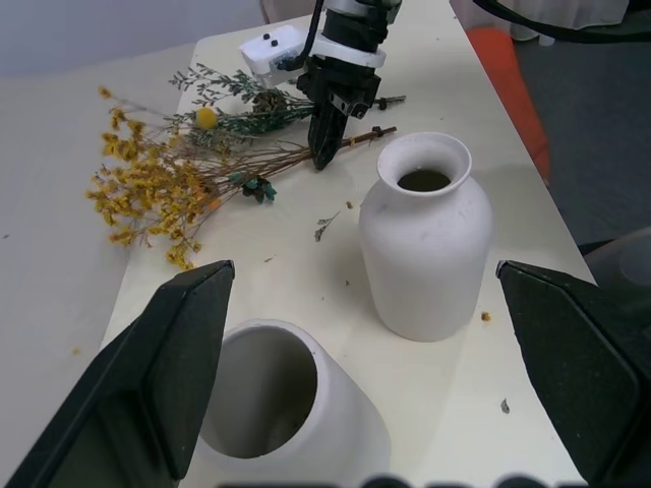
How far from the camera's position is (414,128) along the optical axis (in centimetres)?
42.4

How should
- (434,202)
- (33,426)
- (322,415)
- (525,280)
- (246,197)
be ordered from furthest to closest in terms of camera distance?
(246,197), (33,426), (434,202), (322,415), (525,280)

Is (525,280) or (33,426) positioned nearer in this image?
(525,280)

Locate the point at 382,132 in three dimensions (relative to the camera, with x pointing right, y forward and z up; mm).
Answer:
(60, 424, 123)

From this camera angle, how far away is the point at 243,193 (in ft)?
1.281

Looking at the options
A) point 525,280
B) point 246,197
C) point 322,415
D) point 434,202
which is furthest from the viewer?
point 246,197

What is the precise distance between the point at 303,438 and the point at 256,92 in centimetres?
40.4

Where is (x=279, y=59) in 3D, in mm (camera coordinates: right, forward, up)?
(-38, 323, 154)

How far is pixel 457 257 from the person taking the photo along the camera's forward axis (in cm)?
21.2

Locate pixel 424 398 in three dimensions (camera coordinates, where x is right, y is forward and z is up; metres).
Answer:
(0.065, 0.263, -0.099)

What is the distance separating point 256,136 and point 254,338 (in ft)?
1.122

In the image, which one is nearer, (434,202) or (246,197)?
(434,202)

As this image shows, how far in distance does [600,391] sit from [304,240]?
0.304 meters

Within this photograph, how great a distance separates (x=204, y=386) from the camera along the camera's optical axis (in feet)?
0.270

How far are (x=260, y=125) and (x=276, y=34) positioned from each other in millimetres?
138

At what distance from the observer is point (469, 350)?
0.276 m

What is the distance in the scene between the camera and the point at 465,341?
280 millimetres

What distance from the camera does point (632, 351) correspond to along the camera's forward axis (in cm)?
6.1

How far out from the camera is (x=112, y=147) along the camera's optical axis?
368 mm

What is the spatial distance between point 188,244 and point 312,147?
15.3cm

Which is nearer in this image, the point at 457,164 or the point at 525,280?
the point at 525,280

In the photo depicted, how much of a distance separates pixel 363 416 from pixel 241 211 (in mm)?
260

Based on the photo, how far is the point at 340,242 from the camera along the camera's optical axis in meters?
0.353
